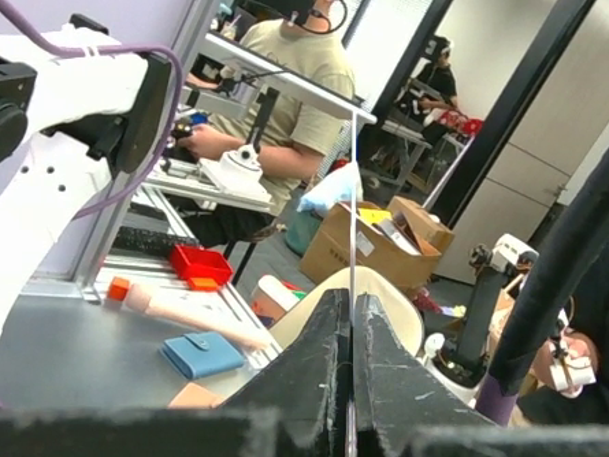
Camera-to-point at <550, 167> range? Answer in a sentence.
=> From the look of it, the point at <550, 167> is 4.34 meters from the camera.
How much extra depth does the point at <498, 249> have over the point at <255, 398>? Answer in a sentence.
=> The front-to-back separation from the point at <255, 398> back to the point at <498, 249> is 0.98 meters.
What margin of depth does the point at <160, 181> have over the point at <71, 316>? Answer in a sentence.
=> Compared with the point at <71, 316>, the point at <160, 181> is farther from the lens by 0.53 meters.
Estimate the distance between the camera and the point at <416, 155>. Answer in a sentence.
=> The estimated depth of the point at <416, 155> from the camera is 5.05 meters.
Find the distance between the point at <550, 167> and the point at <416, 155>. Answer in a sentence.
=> The actual distance between the point at <550, 167> and the point at <416, 155> is close to 1.15 meters.
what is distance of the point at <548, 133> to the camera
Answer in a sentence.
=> In camera coordinates, the point at <548, 133> has a depth of 4.21 meters.
